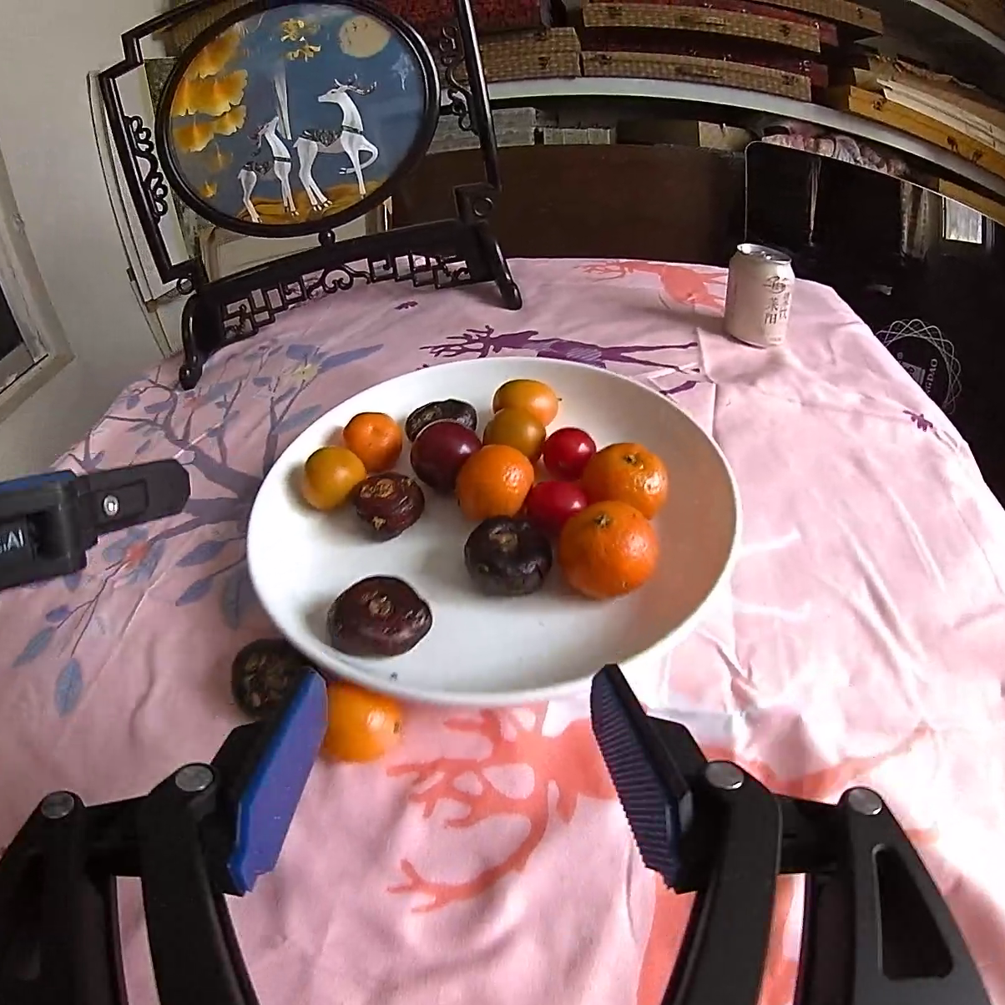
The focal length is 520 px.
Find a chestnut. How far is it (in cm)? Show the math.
Pixel: (387, 502)
Opposite edges: (364, 523), (413, 481)
Size in pixels = sqrt((413 - 364)^2 + (523 - 481)^2) = 65 px
Physical size ≈ 3.5 cm
Depth = focal length * physical size / size in pixels = 520 * 3.5 / 65 = 28.0 cm
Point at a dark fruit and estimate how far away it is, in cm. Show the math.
Pixel: (378, 616)
Opposite edges: (327, 616), (431, 616)
Size in pixels = 431 - 327 = 104 px
Physical size ≈ 4.5 cm
Depth = focal length * physical size / size in pixels = 520 * 4.5 / 104 = 22.5 cm
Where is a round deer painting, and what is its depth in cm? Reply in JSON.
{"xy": [327, 141], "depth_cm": 40.8}
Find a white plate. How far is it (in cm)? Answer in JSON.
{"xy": [485, 654], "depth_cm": 22.0}
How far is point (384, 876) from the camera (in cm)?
16.4
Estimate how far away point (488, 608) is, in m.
0.238
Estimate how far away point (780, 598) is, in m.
0.218
